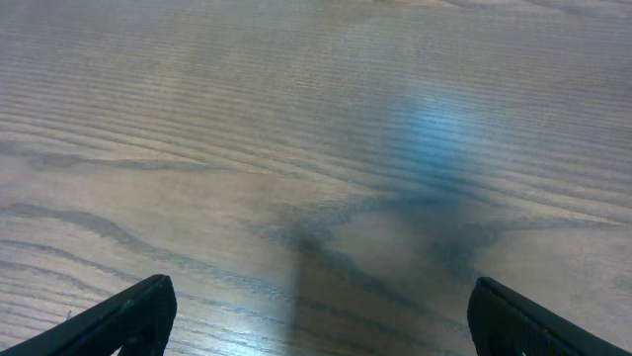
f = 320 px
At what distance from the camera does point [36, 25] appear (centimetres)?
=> The depth is 31.0 cm.
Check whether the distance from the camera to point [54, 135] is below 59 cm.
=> Yes.
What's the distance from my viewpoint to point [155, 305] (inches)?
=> Roughly 3.4 in.
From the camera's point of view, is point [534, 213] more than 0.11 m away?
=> Yes.
